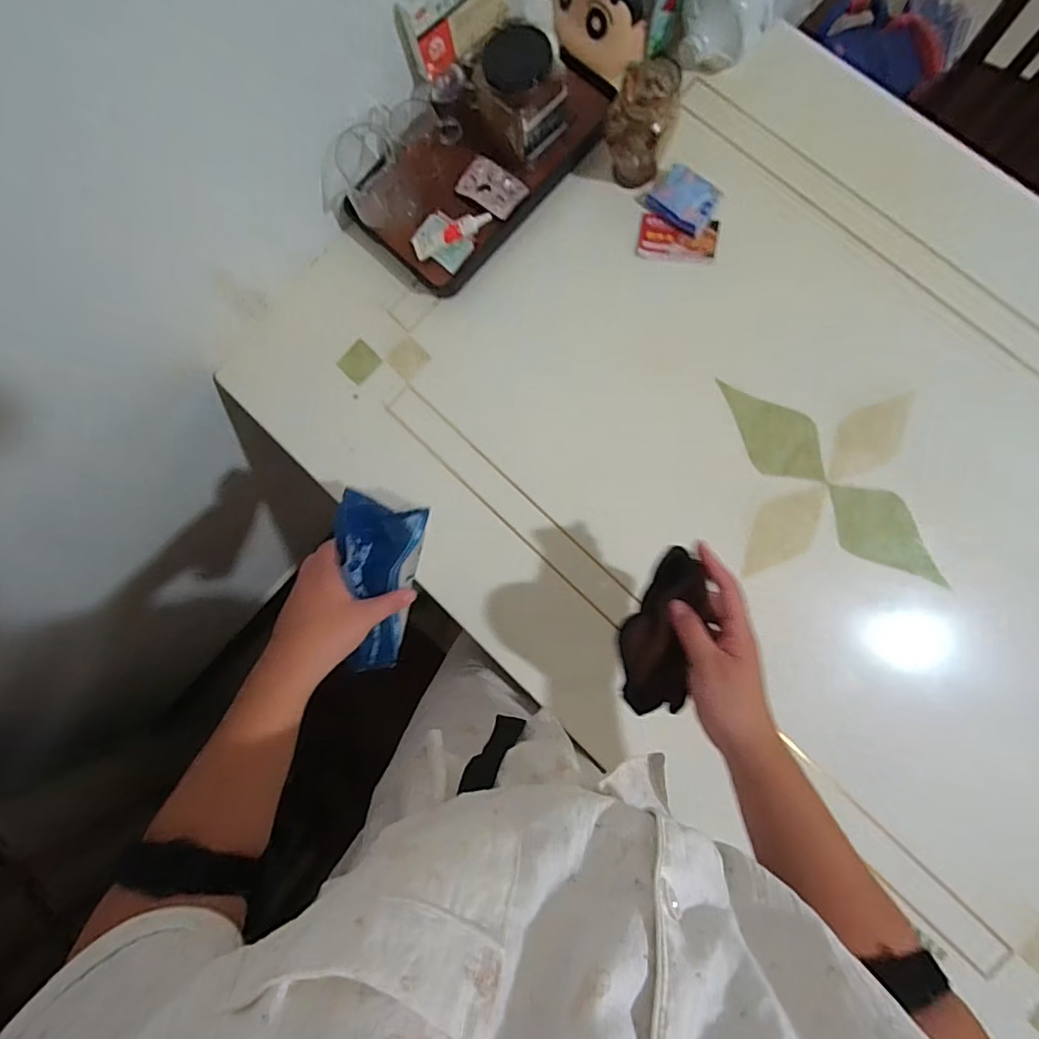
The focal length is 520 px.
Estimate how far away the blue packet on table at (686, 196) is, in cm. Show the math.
Endpoints: (655, 180), (714, 219)
Actual size ≈ 8.4 cm
Size in the image = sqrt((714 - 655)^2 + (219 - 180)^2) = 71 px
Distance = focal length * actual size / size in the image = 520 * 8.4 / 71 = 61.5 cm
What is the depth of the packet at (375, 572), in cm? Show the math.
Endpoints: (384, 504), (349, 667)
Actual size ≈ 15.5 cm
Size in the image = sqrt((384 - 349)^2 + (667 - 504)^2) = 167 px
Distance = focal length * actual size / size in the image = 520 * 15.5 / 167 = 48.3 cm
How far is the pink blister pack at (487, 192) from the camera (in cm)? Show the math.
Endpoints: (465, 170), (518, 205)
Actual size ≈ 7.6 cm
Size in the image = sqrt((518 - 465)^2 + (205 - 170)^2) = 64 px
Distance = focal length * actual size / size in the image = 520 * 7.6 / 64 = 61.8 cm
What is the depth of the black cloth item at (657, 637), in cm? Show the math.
Endpoints: (696, 556), (635, 714)
Actual size ≈ 14.9 cm
Size in the image = sqrt((696 - 635)^2 + (714 - 556)^2) = 169 px
Distance = focal length * actual size / size in the image = 520 * 14.9 / 169 = 45.8 cm
